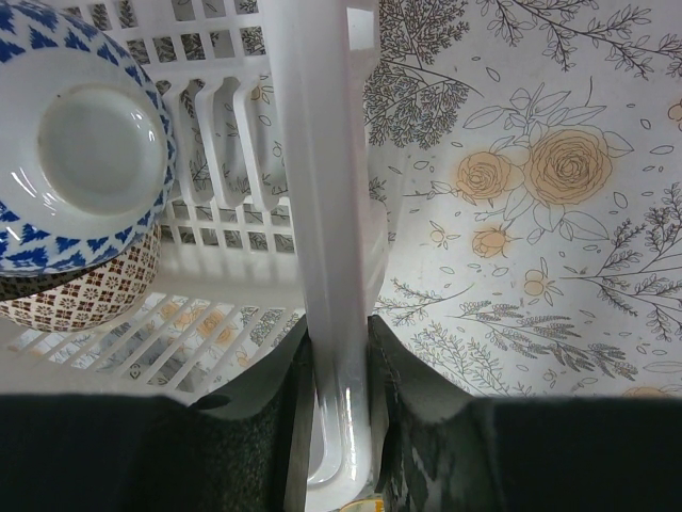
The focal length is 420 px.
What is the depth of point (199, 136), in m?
0.270
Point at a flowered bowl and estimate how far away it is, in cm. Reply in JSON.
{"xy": [93, 299], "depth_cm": 24.2}
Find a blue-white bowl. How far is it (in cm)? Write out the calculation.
Pixel: (88, 144)
Edge pixels: (87, 25), (87, 266)
Span in the image = 266 − 25 = 241 px
Actual span ≈ 9.6 cm
Distance from the camera = focal length × actual span ÷ span in the image = 420 × 9.6 ÷ 241 = 16.7 cm
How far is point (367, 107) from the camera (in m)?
0.229
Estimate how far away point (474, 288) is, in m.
0.258
